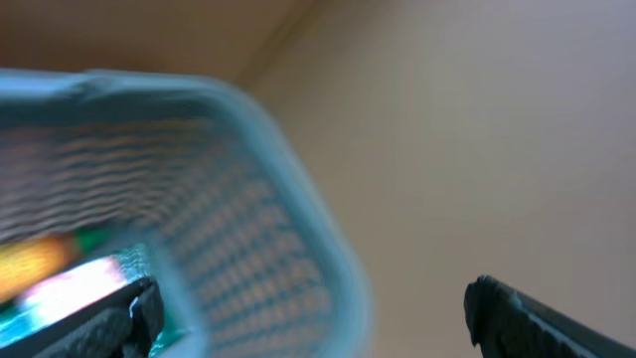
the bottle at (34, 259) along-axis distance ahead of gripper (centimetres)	17.9
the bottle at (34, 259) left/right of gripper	left
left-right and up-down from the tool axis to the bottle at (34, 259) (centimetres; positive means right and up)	[-28.3, -13.8]
